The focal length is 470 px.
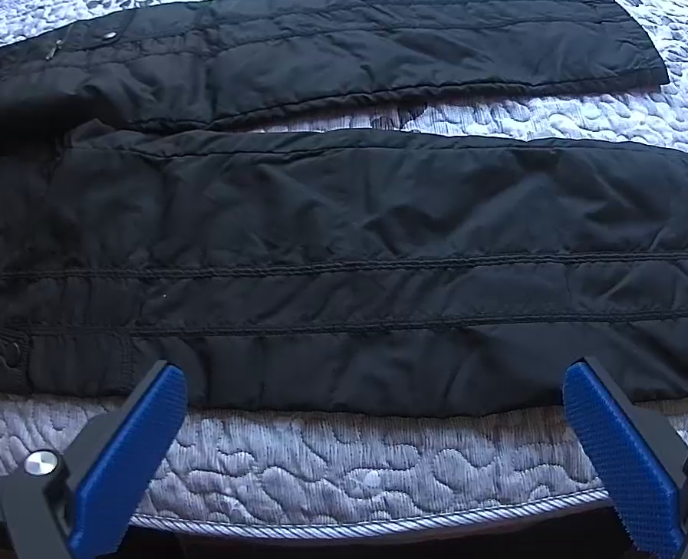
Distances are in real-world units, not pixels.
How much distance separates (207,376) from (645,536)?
0.816 ft

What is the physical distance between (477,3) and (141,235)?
37.4cm

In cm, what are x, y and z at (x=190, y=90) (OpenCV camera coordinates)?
(-13.0, -15.4, 35.5)

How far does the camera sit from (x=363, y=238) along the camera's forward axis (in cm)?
29.6

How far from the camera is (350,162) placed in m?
0.316

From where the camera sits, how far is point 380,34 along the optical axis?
0.377m

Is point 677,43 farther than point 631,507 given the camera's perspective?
Yes

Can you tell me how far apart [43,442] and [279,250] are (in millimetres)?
216

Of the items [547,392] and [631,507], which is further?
[547,392]

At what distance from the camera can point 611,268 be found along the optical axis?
27.7 cm

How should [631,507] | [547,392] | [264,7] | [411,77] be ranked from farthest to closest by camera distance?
[264,7]
[411,77]
[547,392]
[631,507]

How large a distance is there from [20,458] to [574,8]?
2.071 ft

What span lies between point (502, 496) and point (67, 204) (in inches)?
14.11

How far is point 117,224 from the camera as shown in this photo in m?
0.305

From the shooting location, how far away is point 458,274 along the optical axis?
0.284 m

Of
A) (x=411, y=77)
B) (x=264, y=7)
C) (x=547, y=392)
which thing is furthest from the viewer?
(x=264, y=7)

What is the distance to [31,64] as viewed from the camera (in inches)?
15.73

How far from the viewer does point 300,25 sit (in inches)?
15.24

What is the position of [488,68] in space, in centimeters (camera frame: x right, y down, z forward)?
(12.1, -17.5, 35.4)

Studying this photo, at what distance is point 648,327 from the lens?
0.261 m

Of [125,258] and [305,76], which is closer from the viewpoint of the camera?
[125,258]

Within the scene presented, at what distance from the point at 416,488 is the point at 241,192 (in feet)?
0.731

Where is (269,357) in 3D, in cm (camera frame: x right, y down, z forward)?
(-4.4, 4.6, 27.4)
